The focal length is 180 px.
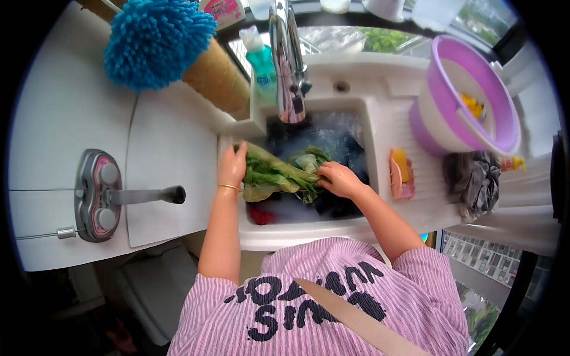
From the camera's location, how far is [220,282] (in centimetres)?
30.4

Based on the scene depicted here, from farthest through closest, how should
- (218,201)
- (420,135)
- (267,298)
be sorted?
(420,135) > (218,201) > (267,298)

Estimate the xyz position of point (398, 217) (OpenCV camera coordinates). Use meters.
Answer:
(0.263, 0.093, 0.368)

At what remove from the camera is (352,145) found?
23.48 inches

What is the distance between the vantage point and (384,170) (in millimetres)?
509

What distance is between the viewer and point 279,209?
1.998 ft

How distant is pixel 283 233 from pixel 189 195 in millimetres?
309

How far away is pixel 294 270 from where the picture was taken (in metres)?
0.343

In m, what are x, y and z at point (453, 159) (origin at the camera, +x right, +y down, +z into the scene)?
(0.575, -0.062, 0.431)

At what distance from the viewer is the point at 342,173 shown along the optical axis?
0.491 metres

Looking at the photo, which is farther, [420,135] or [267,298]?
[420,135]

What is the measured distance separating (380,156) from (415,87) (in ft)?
1.087

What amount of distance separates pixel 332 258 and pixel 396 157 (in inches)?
14.10

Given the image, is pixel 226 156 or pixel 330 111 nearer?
pixel 226 156

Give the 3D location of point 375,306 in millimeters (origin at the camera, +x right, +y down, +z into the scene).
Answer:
(119, 173, 179)

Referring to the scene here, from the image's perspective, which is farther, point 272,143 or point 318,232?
point 272,143

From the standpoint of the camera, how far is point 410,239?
319 millimetres

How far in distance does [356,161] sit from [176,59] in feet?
1.901

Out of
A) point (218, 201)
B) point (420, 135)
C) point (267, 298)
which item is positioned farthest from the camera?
point (420, 135)

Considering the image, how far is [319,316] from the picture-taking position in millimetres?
174

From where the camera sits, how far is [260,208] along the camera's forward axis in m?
0.608

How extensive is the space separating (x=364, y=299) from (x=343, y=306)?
0.031 meters

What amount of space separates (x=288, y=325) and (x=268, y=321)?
0.028m
